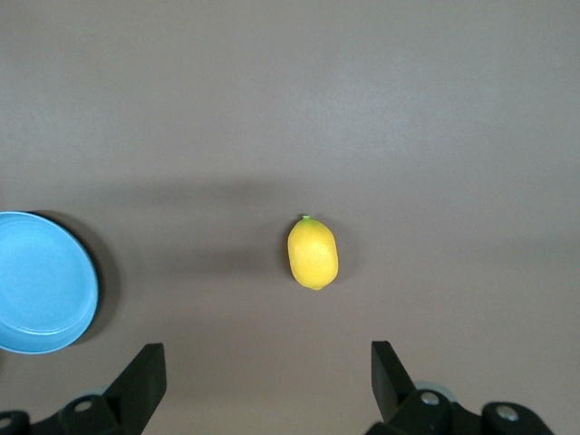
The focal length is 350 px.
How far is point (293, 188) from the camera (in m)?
0.450
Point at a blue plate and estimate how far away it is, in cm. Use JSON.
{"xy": [49, 285], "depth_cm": 47.8}
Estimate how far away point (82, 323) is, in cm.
47.8
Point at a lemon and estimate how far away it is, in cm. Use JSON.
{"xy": [313, 254], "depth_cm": 41.0}
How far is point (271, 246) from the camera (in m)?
0.467
